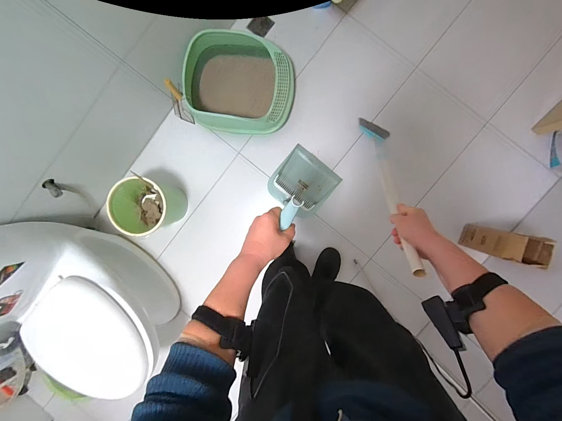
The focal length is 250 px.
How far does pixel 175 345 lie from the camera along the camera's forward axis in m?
0.30

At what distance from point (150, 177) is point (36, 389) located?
53.75 inches

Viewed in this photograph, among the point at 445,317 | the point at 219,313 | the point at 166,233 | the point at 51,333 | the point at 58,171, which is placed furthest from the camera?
the point at 166,233

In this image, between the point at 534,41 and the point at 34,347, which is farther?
the point at 534,41

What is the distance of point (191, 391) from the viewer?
10.08 inches

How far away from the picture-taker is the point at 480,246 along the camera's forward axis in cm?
105.6

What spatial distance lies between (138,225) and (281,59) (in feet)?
3.10

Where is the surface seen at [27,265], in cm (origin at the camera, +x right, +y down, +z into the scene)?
(-80.4, 17.4, 80.4)

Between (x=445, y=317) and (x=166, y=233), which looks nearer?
(x=445, y=317)

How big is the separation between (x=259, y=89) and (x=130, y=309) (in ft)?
3.53

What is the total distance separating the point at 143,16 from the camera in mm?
922

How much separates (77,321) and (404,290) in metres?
1.30

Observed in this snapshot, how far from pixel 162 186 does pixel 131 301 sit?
1.674ft

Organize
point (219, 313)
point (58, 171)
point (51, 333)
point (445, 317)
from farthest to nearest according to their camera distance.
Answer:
point (58, 171) > point (51, 333) > point (445, 317) > point (219, 313)

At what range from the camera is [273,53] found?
1.06 m

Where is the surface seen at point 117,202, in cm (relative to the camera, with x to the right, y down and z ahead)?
(-66.2, -3.4, 102.7)

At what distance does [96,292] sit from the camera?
883 mm

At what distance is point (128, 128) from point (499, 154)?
5.477ft

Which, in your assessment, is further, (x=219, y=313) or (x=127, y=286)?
(x=127, y=286)

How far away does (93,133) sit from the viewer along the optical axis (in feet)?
3.26

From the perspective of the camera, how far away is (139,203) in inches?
44.35

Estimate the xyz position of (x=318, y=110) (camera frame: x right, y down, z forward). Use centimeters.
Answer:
(17.8, -47.6, 120.8)

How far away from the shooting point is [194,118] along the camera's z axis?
3.789 ft
